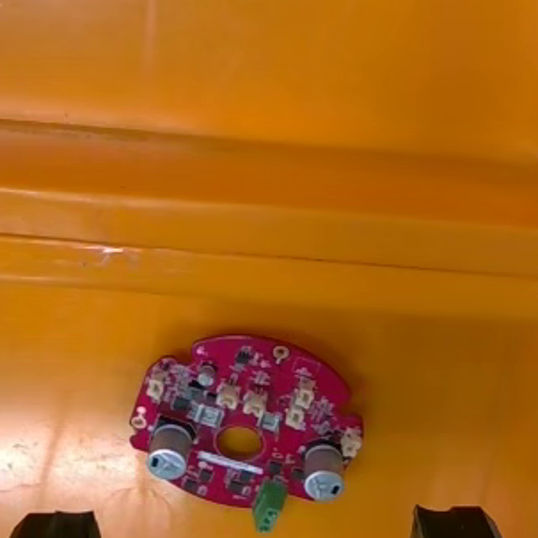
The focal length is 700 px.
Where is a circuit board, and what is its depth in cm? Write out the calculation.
Position in the image: (286, 416)
Edge pixels: (138, 400), (360, 444)
Apparent span = √((360 − 138)² + (444 − 400)²) = 226 px
Physical span ≈ 9.1 cm
Distance from the camera = focal length × physical span / apparent span = 700 × 9.1 / 226 = 28.2 cm
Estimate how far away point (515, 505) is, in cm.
27.7
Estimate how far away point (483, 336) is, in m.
0.28
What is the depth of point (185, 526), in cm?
31.1
